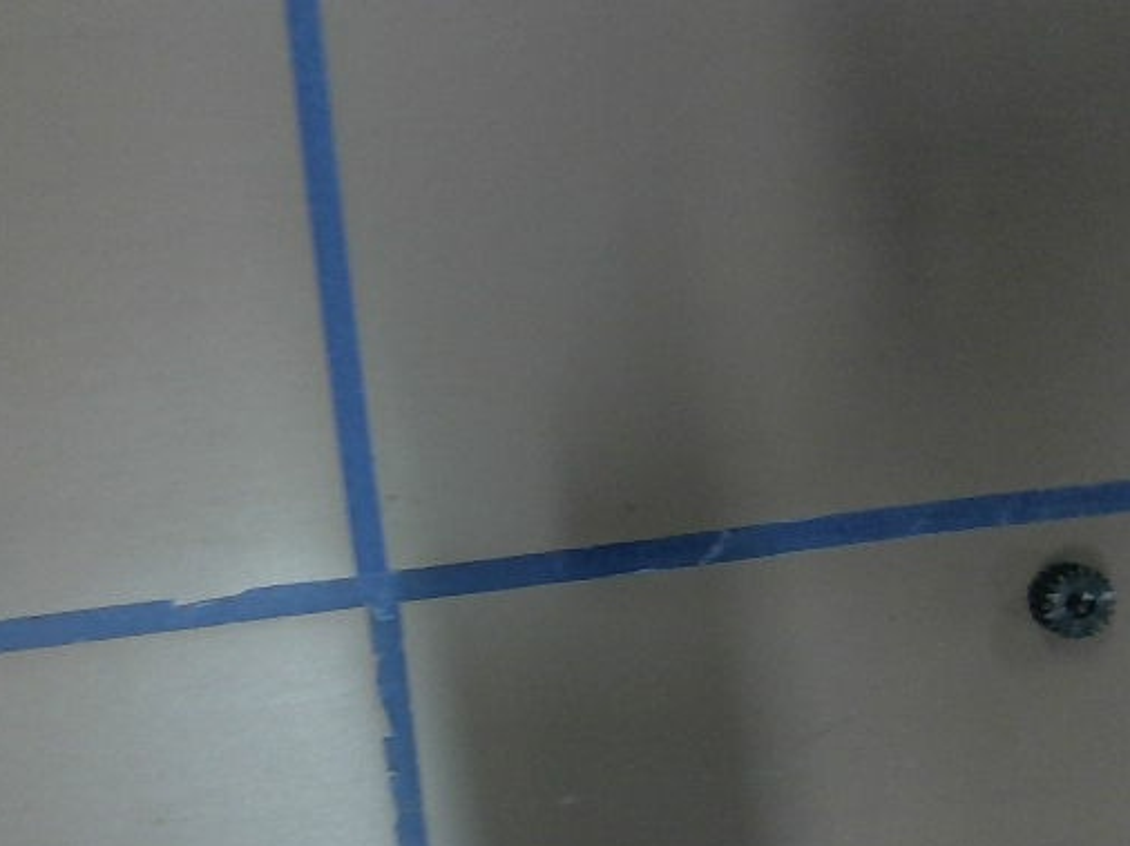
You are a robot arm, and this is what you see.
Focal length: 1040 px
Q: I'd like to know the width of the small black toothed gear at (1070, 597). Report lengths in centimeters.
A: 2.6cm
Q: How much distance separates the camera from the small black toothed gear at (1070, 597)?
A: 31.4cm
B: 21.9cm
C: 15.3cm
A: A
